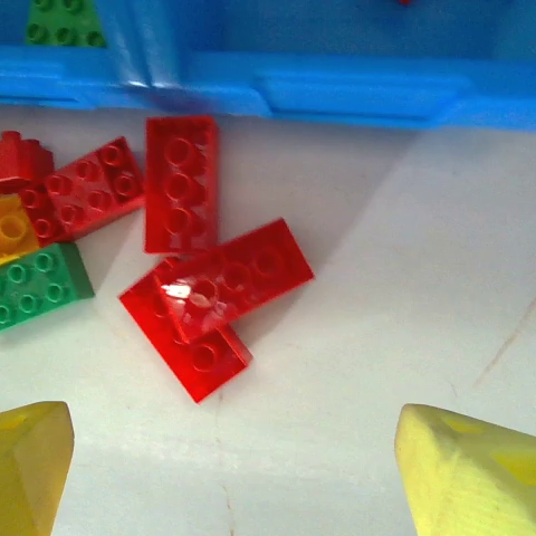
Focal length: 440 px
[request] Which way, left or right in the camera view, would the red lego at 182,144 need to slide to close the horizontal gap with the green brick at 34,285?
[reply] left
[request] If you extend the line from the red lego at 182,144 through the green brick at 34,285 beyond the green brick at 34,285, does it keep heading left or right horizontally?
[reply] left
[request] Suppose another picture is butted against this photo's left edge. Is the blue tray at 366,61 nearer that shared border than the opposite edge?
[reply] no
